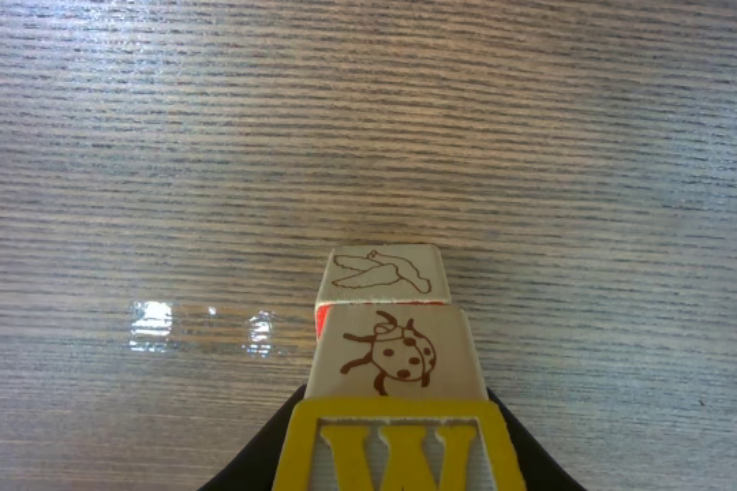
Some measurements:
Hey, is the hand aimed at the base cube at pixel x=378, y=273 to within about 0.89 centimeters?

no

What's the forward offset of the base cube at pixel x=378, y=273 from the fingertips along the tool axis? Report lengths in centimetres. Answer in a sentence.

The forward offset of the base cube at pixel x=378, y=273 from the gripper's fingertips along the approach axis is 2.2 centimeters.

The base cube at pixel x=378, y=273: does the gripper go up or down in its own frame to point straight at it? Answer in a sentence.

In the tool frame, the vertical direction toward the base cube at pixel x=378, y=273 is up.

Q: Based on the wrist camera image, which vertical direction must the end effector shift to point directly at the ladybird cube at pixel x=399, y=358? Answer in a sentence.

To line up on the ladybird cube at pixel x=399, y=358, the camera view shows the gripper should go up.

